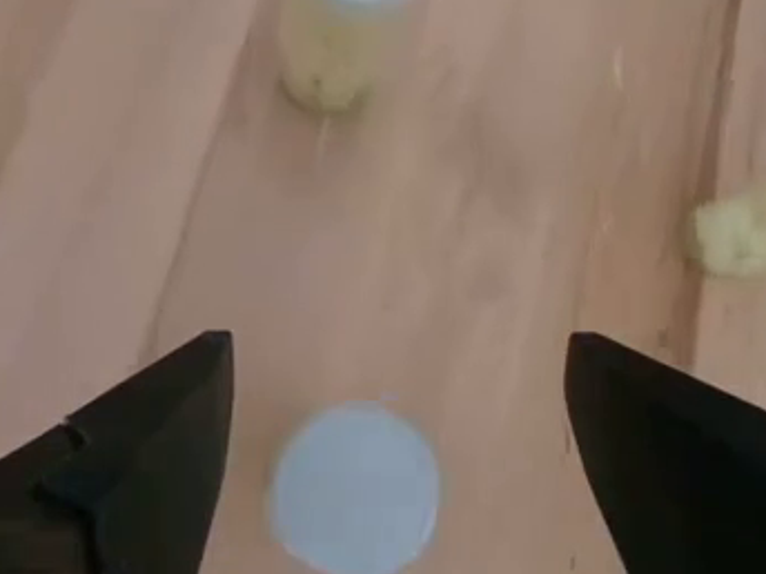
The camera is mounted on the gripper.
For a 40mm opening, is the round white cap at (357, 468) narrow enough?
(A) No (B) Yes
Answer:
(B) Yes
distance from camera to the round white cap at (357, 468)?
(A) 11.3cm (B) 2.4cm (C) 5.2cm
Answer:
(A) 11.3cm
